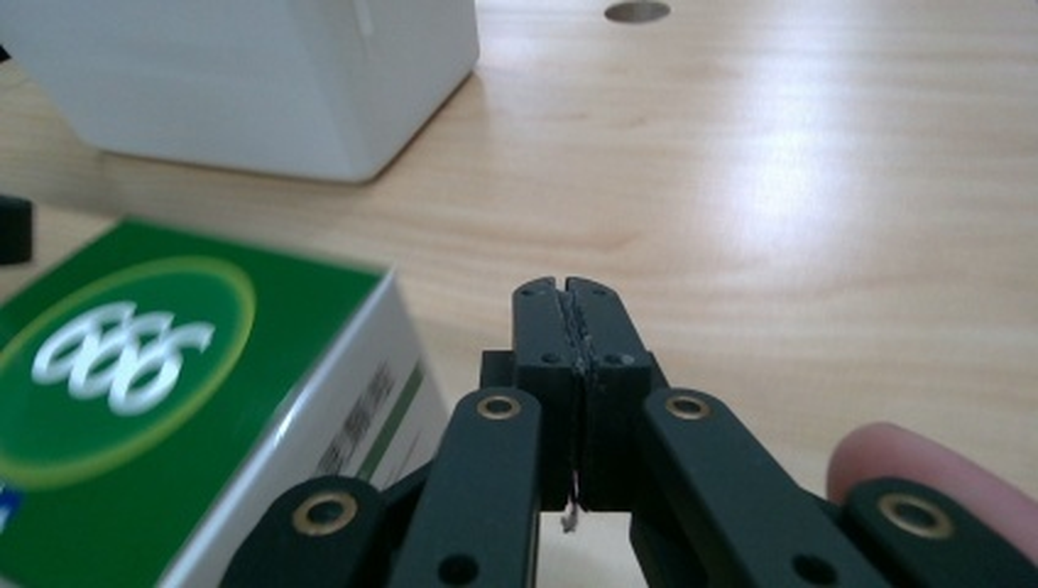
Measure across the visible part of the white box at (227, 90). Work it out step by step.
Physical size ≈ 22.2 cm
Edge pixels: (45, 90), (454, 90)
Size in pixels = 454 − 45 = 409 px
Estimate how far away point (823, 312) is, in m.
0.179
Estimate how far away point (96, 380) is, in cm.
9.6
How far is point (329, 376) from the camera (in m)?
0.095
